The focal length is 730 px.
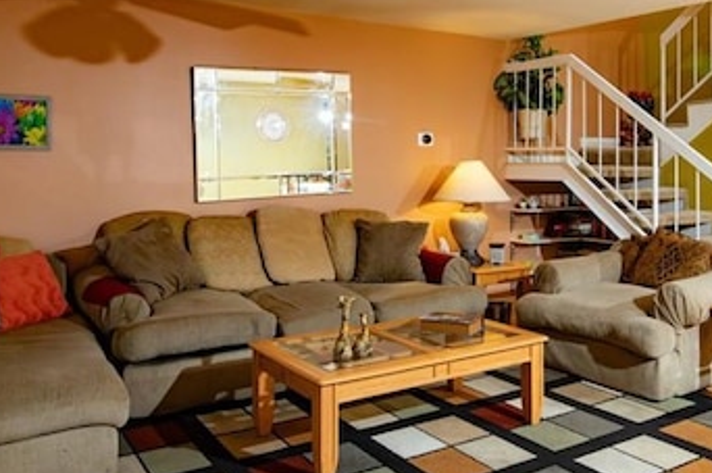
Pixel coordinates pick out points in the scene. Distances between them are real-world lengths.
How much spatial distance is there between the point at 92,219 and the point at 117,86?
859 millimetres

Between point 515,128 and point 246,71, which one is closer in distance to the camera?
point 246,71

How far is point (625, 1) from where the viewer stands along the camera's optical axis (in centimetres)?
486

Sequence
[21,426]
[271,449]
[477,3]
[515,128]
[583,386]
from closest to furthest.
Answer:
[21,426] < [271,449] < [583,386] < [477,3] < [515,128]

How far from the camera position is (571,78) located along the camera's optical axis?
5.99 meters

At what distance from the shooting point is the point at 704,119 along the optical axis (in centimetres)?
578

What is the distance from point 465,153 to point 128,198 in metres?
2.84

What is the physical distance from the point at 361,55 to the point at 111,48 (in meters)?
1.88

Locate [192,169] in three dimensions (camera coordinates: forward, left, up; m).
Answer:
(5.04, 1.10, 0.46)

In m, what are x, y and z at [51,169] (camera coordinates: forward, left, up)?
(4.58, 1.85, 0.42)

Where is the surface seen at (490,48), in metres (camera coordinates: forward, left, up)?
(6.34, -1.20, 1.67)

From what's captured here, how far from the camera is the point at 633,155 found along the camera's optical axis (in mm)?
6065

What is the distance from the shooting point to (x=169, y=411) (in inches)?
153

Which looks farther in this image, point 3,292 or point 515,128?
point 515,128

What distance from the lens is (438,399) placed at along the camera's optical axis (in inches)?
160

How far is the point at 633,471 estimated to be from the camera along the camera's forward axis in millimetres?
3089

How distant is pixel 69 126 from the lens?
4613 millimetres

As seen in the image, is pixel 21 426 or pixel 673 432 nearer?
pixel 21 426

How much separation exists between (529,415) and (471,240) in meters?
2.06

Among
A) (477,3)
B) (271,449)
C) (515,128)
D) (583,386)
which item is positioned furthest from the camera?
(515,128)

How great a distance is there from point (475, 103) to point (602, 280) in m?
2.20

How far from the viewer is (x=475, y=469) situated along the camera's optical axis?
317cm

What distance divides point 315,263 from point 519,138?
238 centimetres
